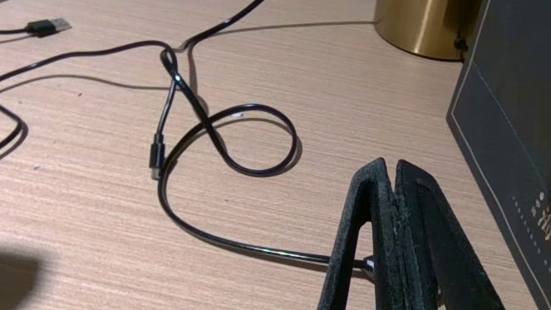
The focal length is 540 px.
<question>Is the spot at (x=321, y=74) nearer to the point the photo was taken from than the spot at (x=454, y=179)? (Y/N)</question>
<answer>N</answer>
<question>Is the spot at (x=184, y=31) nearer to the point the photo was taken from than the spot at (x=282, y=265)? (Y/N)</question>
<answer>N</answer>
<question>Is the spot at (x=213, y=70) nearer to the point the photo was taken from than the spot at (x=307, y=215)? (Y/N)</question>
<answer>N</answer>
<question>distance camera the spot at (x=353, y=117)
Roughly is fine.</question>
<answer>About 420 mm</answer>
